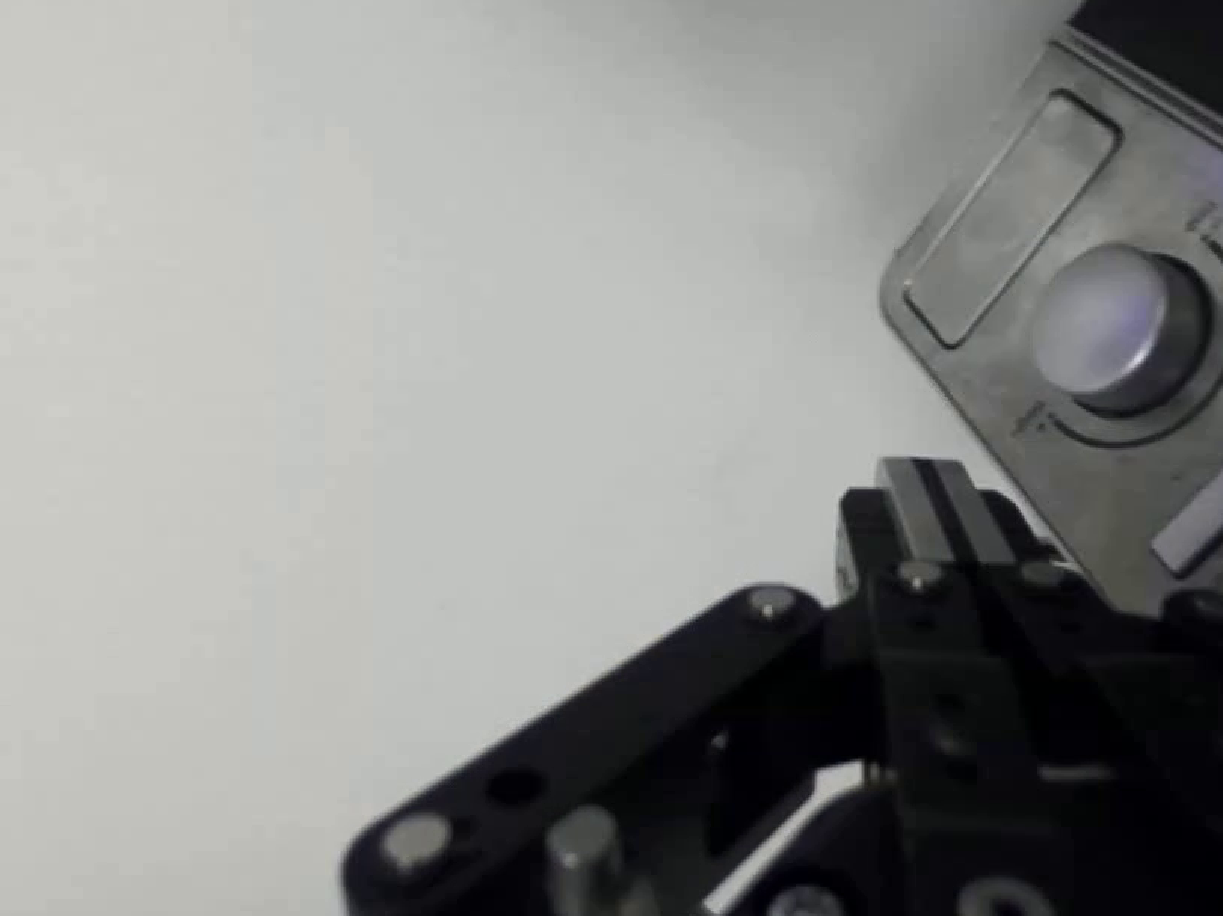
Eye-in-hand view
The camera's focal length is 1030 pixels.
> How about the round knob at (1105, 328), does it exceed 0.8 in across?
Yes.
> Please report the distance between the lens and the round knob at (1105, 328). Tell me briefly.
In camera coordinates, the round knob at (1105, 328) has a depth of 19.5 cm.
